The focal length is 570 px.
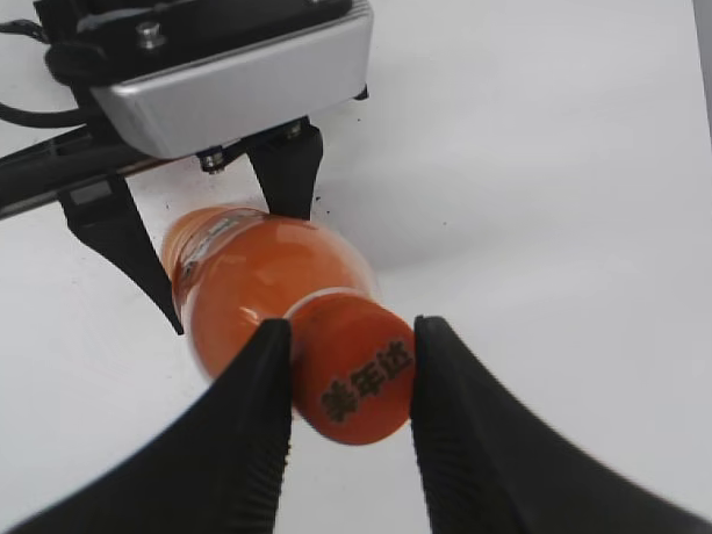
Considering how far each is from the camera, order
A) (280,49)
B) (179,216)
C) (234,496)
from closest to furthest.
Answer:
1. (234,496)
2. (280,49)
3. (179,216)

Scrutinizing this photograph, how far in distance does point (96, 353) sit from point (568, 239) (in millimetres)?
321

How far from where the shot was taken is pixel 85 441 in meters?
0.351

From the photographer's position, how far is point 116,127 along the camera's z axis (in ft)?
0.485

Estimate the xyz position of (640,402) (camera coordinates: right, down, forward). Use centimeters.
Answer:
(21.8, 10.3, 44.2)

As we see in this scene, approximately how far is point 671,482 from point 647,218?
0.699 feet

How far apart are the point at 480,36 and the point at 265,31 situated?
269 mm

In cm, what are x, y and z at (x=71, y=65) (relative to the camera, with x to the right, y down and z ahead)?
(-6.9, -4.9, 13.8)

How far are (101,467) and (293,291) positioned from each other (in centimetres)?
26.6

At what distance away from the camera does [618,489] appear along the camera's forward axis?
6.6cm

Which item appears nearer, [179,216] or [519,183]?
[179,216]

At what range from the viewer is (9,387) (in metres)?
0.338

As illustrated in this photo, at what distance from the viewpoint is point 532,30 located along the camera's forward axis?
38.1 cm

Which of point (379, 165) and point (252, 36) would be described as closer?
point (252, 36)

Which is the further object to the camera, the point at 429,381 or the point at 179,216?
the point at 179,216

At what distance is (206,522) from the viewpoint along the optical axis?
5.9 centimetres

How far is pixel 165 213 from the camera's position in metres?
0.343

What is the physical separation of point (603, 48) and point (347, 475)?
13.55 inches

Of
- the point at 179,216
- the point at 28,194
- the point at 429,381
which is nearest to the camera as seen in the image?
the point at 429,381

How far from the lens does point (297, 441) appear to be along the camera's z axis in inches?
15.08

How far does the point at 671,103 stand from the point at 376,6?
228 millimetres

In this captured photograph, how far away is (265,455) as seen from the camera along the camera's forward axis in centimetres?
9.1

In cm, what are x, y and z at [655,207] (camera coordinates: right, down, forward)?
(22.2, -4.4, 42.2)
